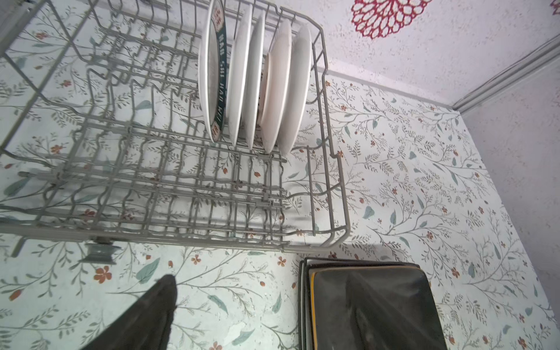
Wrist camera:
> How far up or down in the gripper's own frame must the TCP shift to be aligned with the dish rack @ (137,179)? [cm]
down by 4.7
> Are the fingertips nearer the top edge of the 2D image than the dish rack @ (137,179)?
no
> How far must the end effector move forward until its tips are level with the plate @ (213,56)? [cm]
19.2
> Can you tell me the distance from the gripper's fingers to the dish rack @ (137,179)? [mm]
268
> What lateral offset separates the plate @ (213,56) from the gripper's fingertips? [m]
left by 0.053
